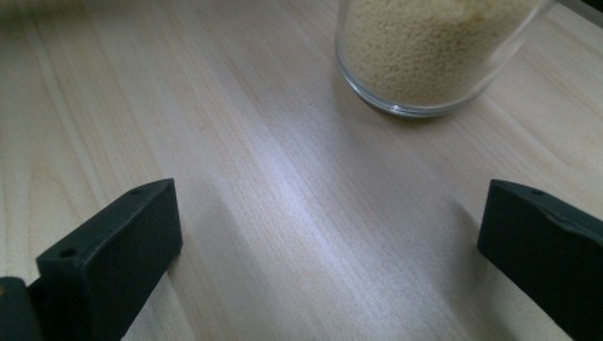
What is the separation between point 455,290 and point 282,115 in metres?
0.120

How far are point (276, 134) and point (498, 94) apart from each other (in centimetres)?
13.5

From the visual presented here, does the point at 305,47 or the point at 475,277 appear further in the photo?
the point at 305,47

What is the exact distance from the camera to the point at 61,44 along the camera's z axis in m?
0.192

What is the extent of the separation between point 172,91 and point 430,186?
151mm

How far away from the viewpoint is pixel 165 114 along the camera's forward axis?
0.171 metres

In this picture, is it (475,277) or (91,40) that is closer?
(475,277)

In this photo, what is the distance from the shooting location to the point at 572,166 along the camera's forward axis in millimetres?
162

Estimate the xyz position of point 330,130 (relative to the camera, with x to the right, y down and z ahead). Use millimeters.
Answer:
(16, -22, 170)

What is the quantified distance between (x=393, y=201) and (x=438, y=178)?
2.8 centimetres

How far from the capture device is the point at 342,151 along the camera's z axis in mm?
163

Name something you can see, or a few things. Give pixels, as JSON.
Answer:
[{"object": "grain jar", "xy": [433, 53]}]

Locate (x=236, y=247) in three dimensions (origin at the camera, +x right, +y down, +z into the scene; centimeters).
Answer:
(-2.9, 3.5, 13.9)

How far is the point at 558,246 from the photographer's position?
0.075 m

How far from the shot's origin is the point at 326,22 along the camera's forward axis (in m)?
0.210

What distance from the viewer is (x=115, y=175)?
15.3 cm

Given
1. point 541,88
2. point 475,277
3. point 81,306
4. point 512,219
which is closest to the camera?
point 81,306

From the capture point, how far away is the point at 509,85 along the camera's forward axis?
187mm
